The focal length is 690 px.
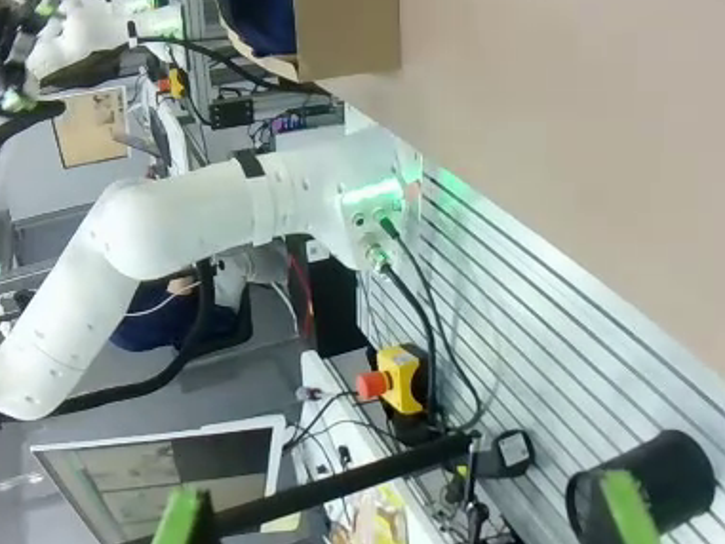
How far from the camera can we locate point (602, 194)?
353 mm

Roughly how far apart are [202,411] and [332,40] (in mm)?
3959

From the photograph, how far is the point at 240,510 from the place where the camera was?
0.578 m

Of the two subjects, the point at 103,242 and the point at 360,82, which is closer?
the point at 360,82

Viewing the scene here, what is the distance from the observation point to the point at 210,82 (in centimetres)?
236.7

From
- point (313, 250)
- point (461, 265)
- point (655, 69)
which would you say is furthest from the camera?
point (313, 250)

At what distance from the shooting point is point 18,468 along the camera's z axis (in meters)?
3.654

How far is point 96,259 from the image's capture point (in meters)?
0.765

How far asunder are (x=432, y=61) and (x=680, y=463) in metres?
0.367

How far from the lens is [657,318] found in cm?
33.2

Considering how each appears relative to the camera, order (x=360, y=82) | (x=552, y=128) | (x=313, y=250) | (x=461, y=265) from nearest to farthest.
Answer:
(x=552, y=128), (x=360, y=82), (x=461, y=265), (x=313, y=250)

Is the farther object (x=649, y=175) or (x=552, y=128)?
(x=552, y=128)

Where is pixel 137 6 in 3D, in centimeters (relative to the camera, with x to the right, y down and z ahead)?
(-87.3, -104.8, 244.6)

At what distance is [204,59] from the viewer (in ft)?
7.578

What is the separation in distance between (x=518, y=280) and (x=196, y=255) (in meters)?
0.388

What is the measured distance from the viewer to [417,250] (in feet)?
2.943

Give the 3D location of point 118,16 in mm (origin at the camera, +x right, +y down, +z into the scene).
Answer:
(-905, -967, 2330)

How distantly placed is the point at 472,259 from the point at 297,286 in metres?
1.807

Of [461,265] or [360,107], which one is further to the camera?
[461,265]

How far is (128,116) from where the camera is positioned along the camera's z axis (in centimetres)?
316.3

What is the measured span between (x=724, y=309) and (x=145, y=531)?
1.068 m

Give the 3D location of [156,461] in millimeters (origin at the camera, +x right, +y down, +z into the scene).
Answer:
(-307, 279, 959)

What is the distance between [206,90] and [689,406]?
7.150 feet
